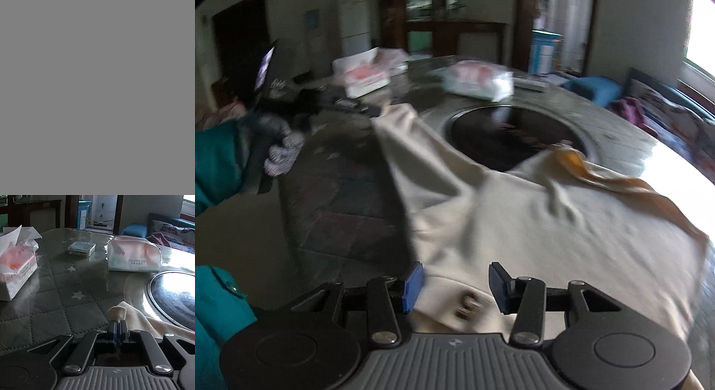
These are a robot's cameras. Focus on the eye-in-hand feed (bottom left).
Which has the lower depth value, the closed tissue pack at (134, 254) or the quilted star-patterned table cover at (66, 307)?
The quilted star-patterned table cover.
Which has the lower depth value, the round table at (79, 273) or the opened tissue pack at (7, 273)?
The opened tissue pack.
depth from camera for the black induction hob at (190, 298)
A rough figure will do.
~30 cm.
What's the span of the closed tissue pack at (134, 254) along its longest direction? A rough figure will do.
~12 cm.
